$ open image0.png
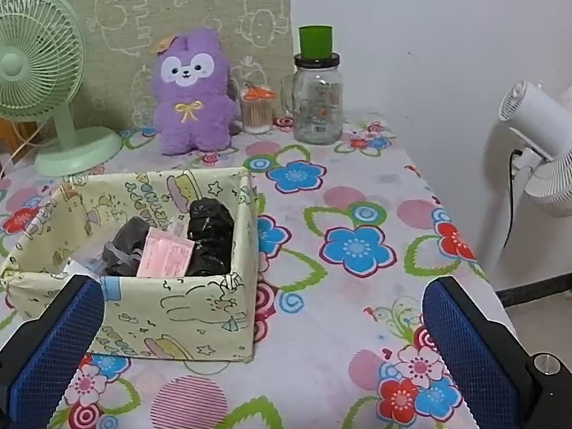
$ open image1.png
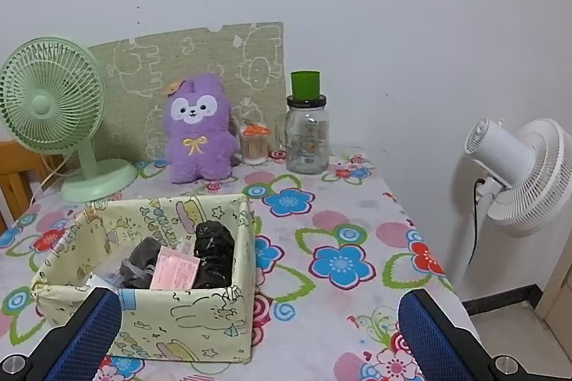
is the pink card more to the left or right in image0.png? left
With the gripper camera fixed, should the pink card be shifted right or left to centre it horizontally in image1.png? right
